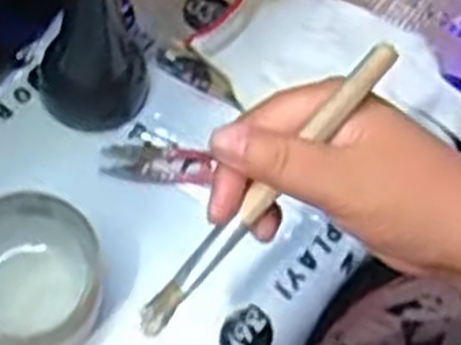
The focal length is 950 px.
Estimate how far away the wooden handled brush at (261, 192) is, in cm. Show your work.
Edge pixels: (393, 46), (142, 332)
Actual size across the line of sight ≈ 15.8 cm
Apparent size = √((393 - 142)² + (332 - 46)²) = 381 px
Depth = focal length × actual size / apparent size = 950 × 15.8 / 381 = 39.4 cm
